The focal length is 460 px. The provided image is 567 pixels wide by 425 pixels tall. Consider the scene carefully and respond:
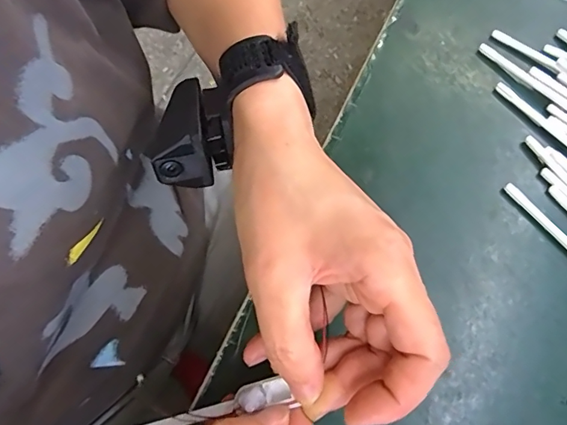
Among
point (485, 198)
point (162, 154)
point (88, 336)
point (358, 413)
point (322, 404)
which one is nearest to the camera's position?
point (358, 413)

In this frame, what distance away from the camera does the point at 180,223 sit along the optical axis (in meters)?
0.38

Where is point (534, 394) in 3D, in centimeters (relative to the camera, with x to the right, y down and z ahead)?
(14.0, 10.1, 25.1)

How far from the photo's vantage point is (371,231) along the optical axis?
180mm

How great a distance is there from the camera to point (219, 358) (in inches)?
10.28

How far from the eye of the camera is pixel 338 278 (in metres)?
0.19

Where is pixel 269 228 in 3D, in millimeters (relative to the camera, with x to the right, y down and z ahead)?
(-5, 6, 188)

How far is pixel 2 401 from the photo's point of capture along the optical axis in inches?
10.86

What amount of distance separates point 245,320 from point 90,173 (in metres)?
0.12

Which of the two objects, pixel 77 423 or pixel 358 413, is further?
pixel 77 423

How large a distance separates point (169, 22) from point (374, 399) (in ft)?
0.97

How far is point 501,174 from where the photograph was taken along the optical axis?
0.29m

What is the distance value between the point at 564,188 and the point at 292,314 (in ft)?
0.68

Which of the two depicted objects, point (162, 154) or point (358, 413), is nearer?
point (358, 413)

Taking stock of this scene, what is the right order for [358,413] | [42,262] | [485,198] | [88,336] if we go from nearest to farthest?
1. [358,413]
2. [42,262]
3. [485,198]
4. [88,336]

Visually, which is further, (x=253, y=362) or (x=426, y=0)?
(x=426, y=0)

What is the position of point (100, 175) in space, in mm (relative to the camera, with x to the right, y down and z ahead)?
(-108, -23, 284)

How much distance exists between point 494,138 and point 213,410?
0.784 feet

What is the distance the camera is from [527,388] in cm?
25.3

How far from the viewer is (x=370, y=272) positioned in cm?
17.7

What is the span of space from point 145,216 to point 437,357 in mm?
261

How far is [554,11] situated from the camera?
0.33m

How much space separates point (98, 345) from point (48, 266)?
0.305ft
